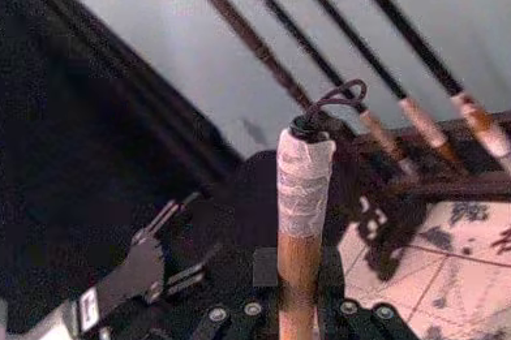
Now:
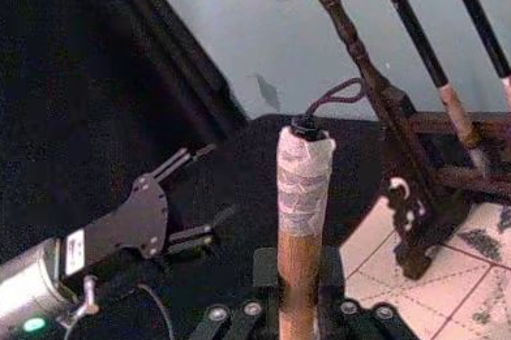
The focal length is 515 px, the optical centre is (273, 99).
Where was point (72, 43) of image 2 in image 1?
[66, 116]
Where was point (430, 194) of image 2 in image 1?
[386, 203]
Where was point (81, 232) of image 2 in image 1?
[92, 290]
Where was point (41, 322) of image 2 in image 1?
out of view
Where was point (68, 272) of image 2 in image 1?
[85, 328]
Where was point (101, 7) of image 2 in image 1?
[87, 78]
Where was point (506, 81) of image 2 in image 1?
[404, 102]
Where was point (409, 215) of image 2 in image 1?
[372, 225]
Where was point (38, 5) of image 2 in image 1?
[29, 87]
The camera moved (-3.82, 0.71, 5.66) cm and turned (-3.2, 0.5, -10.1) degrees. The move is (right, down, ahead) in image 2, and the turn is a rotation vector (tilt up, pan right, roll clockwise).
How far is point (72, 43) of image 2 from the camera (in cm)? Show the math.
In image 1: (66, 116)
Lens distortion: small
With the camera's turn undone = (66, 116) rotated by (3.2, -0.5, 10.1) degrees = (63, 50)
Parallax in x = 63 − 72 = -9 px, too small to triangulate
Depth by eye ≈ 90.5 cm
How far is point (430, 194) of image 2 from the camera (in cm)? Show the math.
In image 1: (386, 203)
Lens distortion: small
With the camera's turn undone = (386, 203) rotated by (3.2, -0.5, 10.1) degrees = (363, 191)
Parallax in x = 363 − 430 = -67 px
Pixels from centre = 363 − 273 = 90 px
Depth = (focal length × move right − pixels from centre × move ahead) / parallax = (515 × (-3.82) − 90 × 5.66) / (-67) = (-1967.3 − 509.4) / (-67) = -2476.7 / (-67) = 37.0 cm
